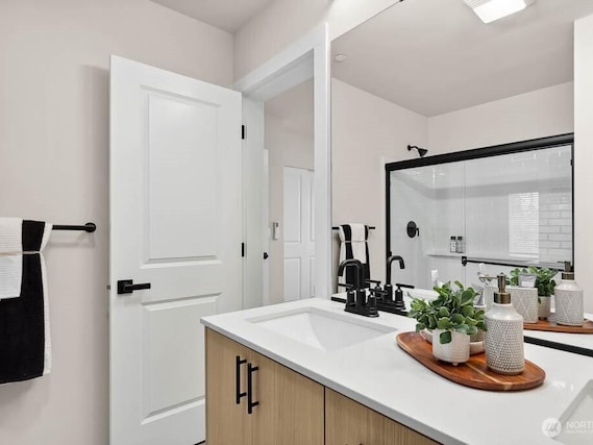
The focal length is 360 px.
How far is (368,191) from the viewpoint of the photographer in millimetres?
1510

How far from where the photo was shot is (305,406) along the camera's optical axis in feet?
2.78

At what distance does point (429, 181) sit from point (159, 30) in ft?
5.82

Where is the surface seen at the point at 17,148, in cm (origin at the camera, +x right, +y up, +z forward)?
(-126, 33, 165)

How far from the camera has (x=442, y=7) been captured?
1.23 m

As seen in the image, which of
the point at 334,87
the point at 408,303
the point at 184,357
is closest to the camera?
the point at 408,303

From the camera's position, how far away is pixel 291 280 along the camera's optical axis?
2007 millimetres

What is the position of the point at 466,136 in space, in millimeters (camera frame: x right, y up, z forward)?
(556, 282, 1138)

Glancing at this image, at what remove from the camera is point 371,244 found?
1.49 m

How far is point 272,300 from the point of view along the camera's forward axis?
2179 mm

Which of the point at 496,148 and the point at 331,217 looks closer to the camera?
the point at 496,148

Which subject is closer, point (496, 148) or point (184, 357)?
point (496, 148)

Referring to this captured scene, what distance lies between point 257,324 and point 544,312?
3.07 feet

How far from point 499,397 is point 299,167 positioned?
148 centimetres

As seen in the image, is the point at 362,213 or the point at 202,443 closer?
the point at 362,213

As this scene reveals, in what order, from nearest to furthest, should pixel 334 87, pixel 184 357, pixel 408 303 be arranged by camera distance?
pixel 408 303, pixel 334 87, pixel 184 357

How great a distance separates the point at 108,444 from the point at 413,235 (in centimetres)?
183

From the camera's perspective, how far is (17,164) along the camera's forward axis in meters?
1.65

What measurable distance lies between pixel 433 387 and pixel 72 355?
5.76 ft

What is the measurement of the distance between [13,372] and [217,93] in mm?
1646

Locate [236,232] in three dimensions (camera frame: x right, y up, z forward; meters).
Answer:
(-0.36, -0.06, 2.15)

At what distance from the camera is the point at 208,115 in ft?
6.78

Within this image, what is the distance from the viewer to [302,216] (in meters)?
1.94
